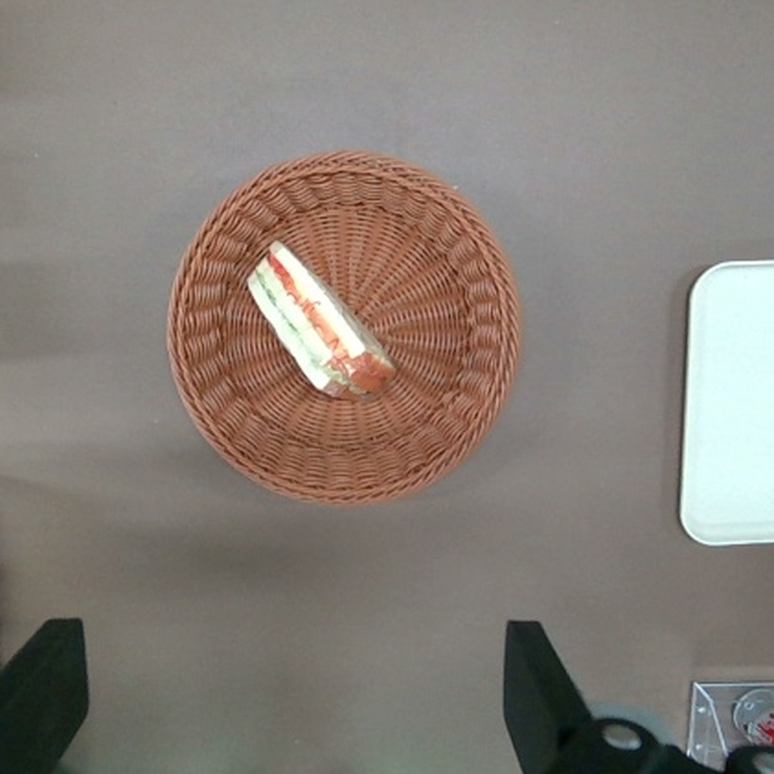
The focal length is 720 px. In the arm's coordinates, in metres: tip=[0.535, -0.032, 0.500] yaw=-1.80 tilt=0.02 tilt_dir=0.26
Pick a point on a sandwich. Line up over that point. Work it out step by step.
Sandwich: pixel (318, 320)
Where the gripper would land: (343, 380)
Error right in the picture ~ -0.016 m
Error up in the picture ~ 0.058 m
Picture right, in the arm's axes = (cos(yaw), sin(yaw)) = (cos(-1.80), sin(-1.80)) = (-0.227, -0.974)
Picture up, in the arm's axes = (-sin(yaw), cos(yaw)) = (0.974, -0.227)
Move = error right * picture right + error up * picture up = -0.016 * (-0.227, -0.974) + 0.058 * (0.974, -0.227) = (0.060, 0.002) m
Target = tip + move = (0.535, -0.032) + (0.060, 0.002) = (0.595, -0.030) m
Length of the move = sqrt(0.060**2 + 0.002**2) = 0.060 m
Lined up before moving (within 0.02 m)? 0.060 >= 0.02, so no
